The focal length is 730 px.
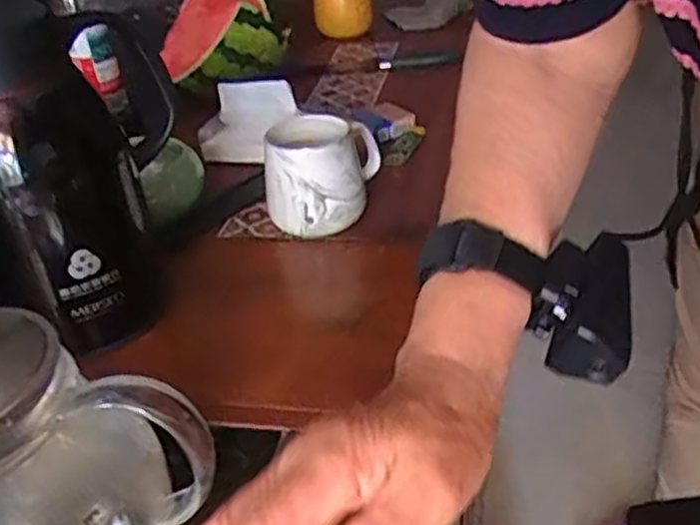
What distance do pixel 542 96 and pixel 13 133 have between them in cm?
36.4

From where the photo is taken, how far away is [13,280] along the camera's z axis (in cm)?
62.2

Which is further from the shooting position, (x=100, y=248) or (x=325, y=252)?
(x=325, y=252)

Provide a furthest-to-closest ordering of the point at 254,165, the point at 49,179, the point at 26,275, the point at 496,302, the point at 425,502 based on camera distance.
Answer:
the point at 254,165 → the point at 26,275 → the point at 49,179 → the point at 496,302 → the point at 425,502

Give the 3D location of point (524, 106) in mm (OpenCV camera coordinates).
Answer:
(88, -78, 366)

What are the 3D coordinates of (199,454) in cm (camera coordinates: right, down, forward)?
(-6.8, 8.7, 33.1)

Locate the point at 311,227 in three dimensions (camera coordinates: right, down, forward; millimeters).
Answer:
(-36, -33, 670)

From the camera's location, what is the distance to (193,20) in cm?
102.3

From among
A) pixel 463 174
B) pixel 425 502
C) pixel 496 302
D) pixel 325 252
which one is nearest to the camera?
pixel 425 502

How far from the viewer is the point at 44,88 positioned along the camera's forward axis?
509mm

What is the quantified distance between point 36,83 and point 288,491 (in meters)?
0.38

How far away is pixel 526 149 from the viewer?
0.35 metres

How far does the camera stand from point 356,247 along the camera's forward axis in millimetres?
702

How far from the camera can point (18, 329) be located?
0.34 metres

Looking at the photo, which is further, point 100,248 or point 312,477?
point 100,248

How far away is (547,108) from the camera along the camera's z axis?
0.36 meters

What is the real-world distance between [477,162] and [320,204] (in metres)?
0.32

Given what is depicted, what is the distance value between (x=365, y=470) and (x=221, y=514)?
54 mm

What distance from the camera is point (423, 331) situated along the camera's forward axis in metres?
0.33

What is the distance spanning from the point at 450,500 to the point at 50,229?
0.42 meters

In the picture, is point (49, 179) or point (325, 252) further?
point (325, 252)

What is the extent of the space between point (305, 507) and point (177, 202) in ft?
1.68

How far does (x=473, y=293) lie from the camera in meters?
0.32
